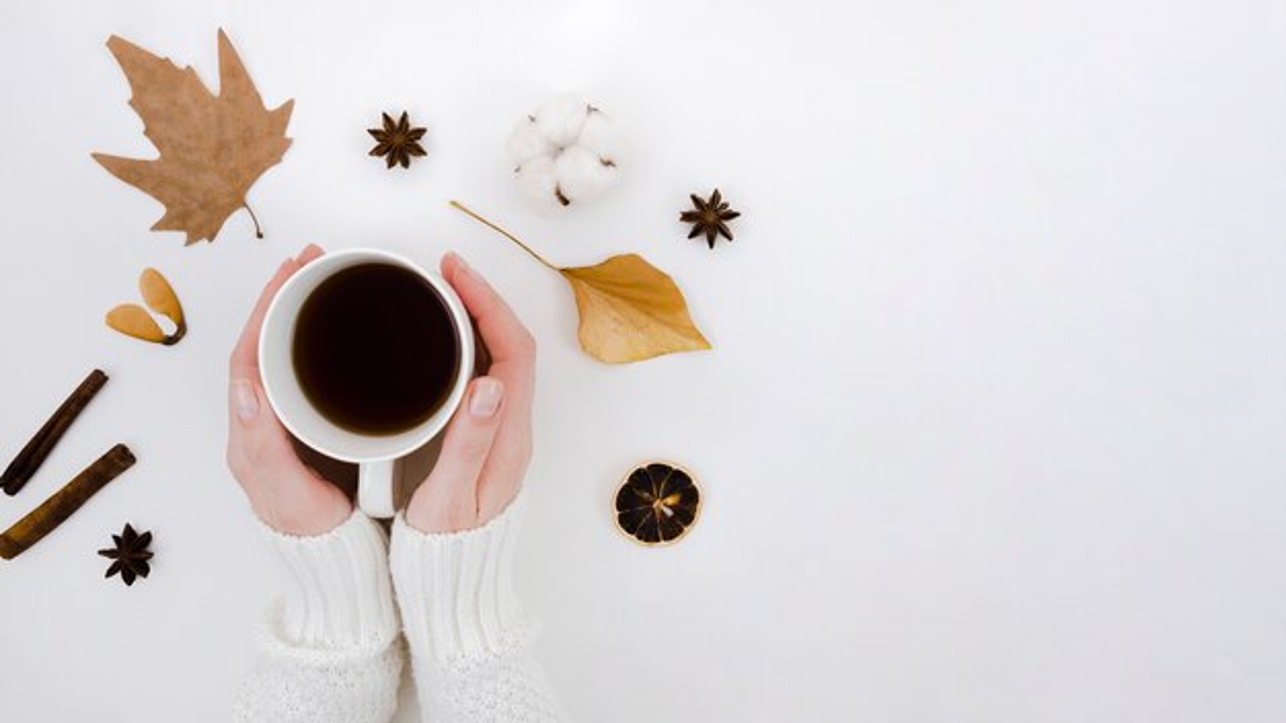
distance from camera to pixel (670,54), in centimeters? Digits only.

65.5

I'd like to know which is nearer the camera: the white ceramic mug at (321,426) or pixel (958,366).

white ceramic mug at (321,426)

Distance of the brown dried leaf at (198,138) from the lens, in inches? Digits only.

25.7

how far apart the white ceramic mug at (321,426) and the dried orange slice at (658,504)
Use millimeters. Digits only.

175

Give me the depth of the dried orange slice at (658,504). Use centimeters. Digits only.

66.3

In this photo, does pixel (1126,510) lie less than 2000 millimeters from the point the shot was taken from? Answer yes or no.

yes

